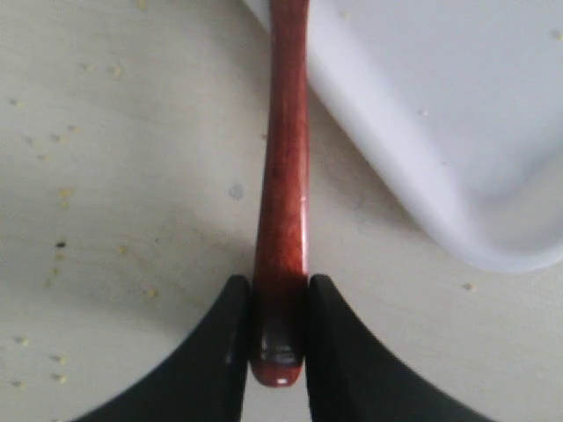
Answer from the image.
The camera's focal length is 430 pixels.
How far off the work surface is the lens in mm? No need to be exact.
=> about 123 mm
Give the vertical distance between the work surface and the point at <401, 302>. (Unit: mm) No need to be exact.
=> about 0 mm
